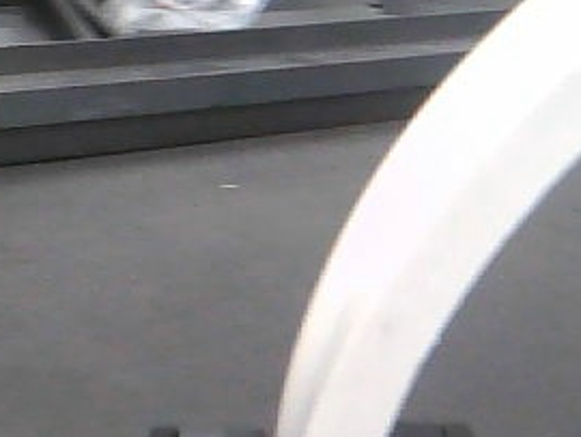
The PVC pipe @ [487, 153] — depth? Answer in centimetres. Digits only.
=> 9.3
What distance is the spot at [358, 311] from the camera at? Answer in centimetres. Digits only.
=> 10.0
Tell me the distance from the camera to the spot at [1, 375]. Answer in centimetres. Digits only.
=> 71.4
